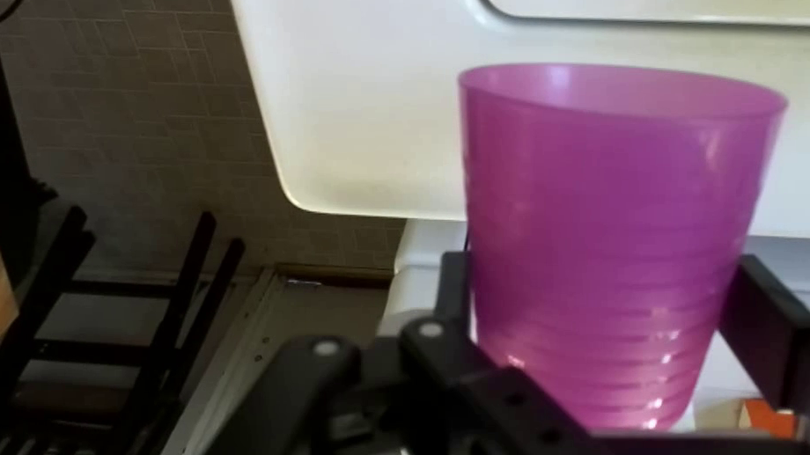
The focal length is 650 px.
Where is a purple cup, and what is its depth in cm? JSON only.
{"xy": [616, 152], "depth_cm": 12.1}
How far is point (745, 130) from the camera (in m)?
0.12
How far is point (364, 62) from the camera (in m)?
0.23
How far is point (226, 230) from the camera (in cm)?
156.0
